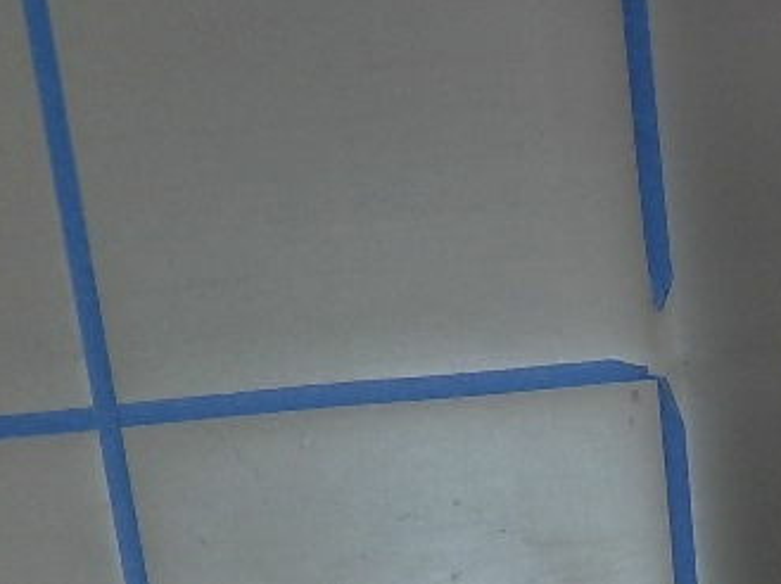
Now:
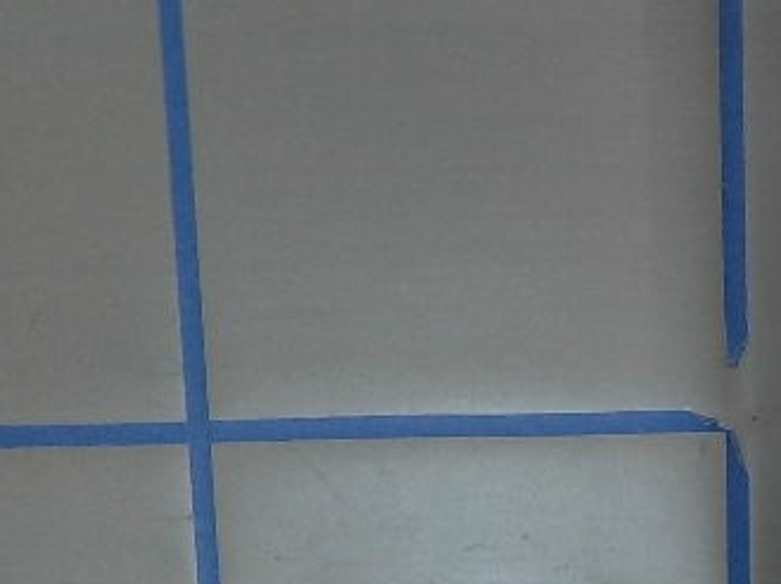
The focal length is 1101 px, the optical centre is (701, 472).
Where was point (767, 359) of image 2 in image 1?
[695, 300]
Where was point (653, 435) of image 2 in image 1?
[582, 388]
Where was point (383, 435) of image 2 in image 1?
[299, 407]
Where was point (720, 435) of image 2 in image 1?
[652, 383]
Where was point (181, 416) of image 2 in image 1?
[87, 402]
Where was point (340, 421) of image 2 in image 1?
[253, 395]
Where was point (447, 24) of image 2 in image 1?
out of view
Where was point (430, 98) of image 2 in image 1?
[315, 44]
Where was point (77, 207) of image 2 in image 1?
out of view
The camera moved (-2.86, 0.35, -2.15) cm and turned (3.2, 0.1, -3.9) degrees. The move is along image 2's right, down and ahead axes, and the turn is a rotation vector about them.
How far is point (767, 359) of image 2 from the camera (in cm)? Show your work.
Match in image 1: (695, 300)
Lens distortion: small
Corrected for the turn = (695, 300) rotated by (-3.2, -0.1, 3.9) degrees = (703, 362)
Shift in x = 703 − 767 = -64 px
Pixels from centre = 703 − 701 = 2 px
Depth = (focal length × move right − pixels from centre × move ahead) / shift = (1101 × (-2.86) − 2 × (-2.15)) / (-64) = (-3148.86 − (-4.3)) / (-64) = -3144.56 / (-64) = 49.1 cm
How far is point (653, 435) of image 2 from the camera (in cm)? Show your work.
Match in image 1: (582, 388)
Lens distortion: small
Corrected for the turn = (582, 388) rotated by (-3.2, -0.1, 3.9) degrees = (584, 442)
Shift in x = 584 − 653 = -69 px
Pixels from centre = 584 − 701 = -117 px
Depth = (focal length × move right − pixels from centre × move ahead) / shift = (1101 × (-2.86) − (-117) × (-2.15)) / (-69) = (-3148.86 − 251.55) / (-69) = -3400.41 / (-69) = 49.3 cm
